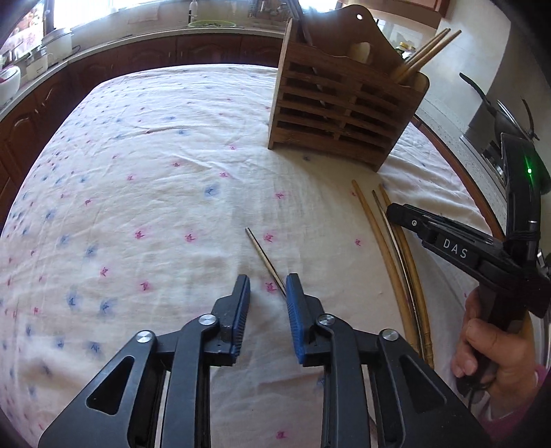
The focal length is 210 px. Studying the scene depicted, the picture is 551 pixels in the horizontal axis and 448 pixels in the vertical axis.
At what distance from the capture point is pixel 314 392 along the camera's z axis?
3.87 inches

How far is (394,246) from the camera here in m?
0.172

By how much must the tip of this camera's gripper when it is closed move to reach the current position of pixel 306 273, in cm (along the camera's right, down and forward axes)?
(2.9, -0.2, 1.2)

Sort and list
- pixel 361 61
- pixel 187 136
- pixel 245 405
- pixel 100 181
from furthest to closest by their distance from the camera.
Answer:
pixel 187 136, pixel 100 181, pixel 361 61, pixel 245 405

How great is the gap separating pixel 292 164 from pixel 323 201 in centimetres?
5.2

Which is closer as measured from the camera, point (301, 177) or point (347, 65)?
point (347, 65)

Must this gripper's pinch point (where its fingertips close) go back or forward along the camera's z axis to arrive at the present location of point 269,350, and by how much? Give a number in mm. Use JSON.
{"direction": "back", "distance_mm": 20}

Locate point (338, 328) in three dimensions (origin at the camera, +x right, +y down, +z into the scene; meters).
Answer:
(0.029, 0.040, 0.073)

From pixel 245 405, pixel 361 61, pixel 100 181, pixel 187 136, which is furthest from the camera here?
pixel 187 136

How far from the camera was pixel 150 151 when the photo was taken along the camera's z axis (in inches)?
7.30

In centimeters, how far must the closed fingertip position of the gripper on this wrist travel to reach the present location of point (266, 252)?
2.4

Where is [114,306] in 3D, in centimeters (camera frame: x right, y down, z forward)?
(-9.7, 5.2, 10.4)

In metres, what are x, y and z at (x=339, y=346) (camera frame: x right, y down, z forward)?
(0.026, 0.043, 0.064)

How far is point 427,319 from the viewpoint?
13.2 cm

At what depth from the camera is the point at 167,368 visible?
0.062 m

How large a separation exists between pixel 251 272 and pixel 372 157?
19.3 cm

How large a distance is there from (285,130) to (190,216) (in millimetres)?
126

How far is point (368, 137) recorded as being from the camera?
19.7 centimetres

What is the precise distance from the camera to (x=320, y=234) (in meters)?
0.164

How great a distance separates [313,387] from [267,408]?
0.102 feet

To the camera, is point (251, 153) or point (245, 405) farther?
point (251, 153)

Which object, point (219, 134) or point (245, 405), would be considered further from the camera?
point (219, 134)

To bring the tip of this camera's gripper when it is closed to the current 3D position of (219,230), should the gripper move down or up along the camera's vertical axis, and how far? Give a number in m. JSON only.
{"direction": "up", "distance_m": 0.032}

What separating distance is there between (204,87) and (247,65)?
17.8 cm

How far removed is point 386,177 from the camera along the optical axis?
0.757 feet

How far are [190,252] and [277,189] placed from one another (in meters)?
0.090

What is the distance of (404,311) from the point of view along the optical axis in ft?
0.442
